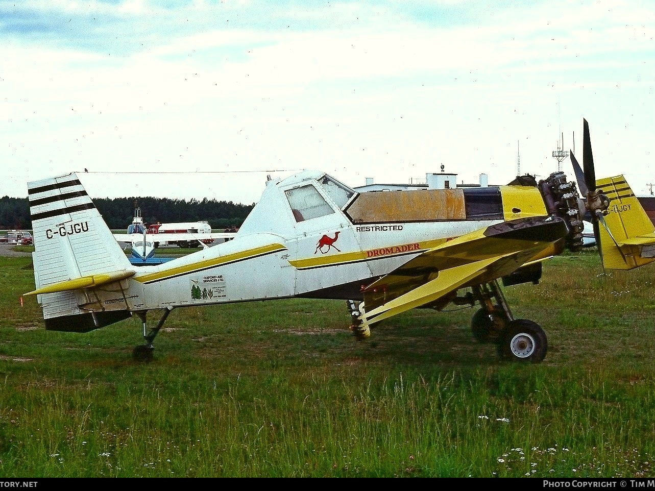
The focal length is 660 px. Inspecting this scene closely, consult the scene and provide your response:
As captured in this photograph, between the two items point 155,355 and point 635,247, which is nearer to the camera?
point 155,355

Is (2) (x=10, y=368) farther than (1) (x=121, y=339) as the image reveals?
No

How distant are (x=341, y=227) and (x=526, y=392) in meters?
4.03

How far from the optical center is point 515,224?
9.55m

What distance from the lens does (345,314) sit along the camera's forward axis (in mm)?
16751

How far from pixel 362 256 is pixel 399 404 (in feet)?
12.3

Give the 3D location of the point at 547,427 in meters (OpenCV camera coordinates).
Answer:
(2.14, 1.77, 6.44)

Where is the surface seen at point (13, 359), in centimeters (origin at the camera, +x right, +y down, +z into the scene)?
(-528, 192, 1110)

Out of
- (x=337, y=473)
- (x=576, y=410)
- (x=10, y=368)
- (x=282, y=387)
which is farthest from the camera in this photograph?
(x=10, y=368)

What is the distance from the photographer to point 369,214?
1067cm

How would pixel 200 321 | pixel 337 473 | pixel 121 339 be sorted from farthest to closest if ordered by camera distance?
pixel 200 321 > pixel 121 339 > pixel 337 473

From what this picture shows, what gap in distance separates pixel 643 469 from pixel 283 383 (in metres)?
4.66

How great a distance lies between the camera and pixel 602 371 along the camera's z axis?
8.85m

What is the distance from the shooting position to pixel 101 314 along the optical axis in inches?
424

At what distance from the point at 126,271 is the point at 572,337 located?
805cm

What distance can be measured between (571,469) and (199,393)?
15.7 feet

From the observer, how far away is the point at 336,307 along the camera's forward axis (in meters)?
18.5

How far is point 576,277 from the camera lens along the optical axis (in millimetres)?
22898

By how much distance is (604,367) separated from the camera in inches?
370

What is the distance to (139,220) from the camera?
4828 cm

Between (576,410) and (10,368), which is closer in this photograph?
(576,410)

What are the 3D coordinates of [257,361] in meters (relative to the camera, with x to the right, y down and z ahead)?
(-1.15, 1.90, 10.81)

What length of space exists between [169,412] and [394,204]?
5.04 meters
